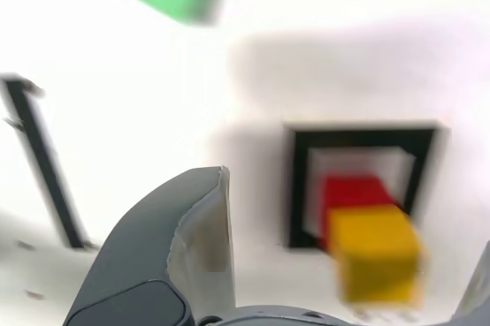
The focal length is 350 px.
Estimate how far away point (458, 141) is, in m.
0.22
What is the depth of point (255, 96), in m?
0.22
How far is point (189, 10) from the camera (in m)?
0.16
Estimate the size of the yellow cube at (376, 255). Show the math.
Real span: about 5.9 cm
Edge pixels: (374, 207), (379, 302)
Apparent span = sqrt((379 - 374)^2 + (302 - 207)^2) = 95 px
